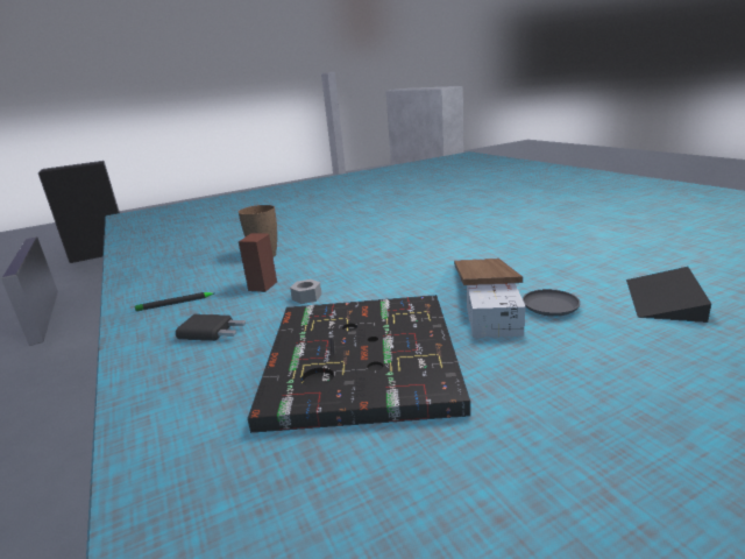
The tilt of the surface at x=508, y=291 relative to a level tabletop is 0°.
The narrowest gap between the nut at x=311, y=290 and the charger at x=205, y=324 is 2.9 in.
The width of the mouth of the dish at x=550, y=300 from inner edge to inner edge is 2.1 in.
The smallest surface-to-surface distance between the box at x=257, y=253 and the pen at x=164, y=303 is 1.6 in.
